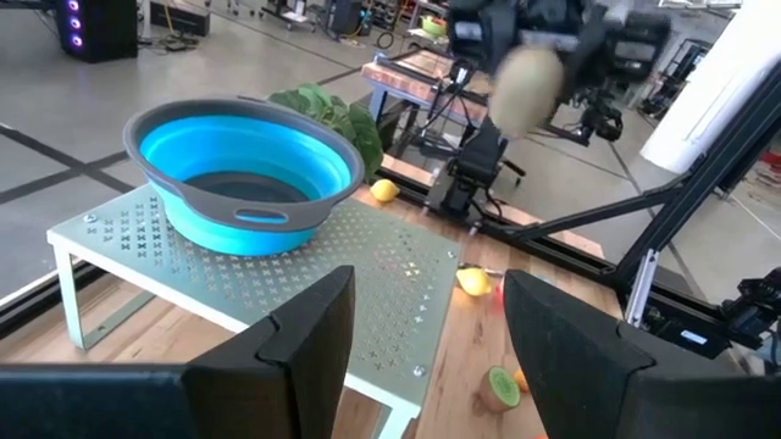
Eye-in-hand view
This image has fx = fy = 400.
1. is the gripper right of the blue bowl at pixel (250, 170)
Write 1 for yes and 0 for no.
1
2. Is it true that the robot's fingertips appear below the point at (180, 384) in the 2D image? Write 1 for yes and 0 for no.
0.
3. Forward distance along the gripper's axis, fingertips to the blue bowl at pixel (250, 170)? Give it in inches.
Around 12.9 in to go.
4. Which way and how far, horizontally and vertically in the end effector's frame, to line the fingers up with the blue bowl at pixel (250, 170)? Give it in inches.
You'd move 6.5 in to the left and 1.5 in down.
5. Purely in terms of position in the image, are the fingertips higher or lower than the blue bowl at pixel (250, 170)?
The fingertips are lower in the image.
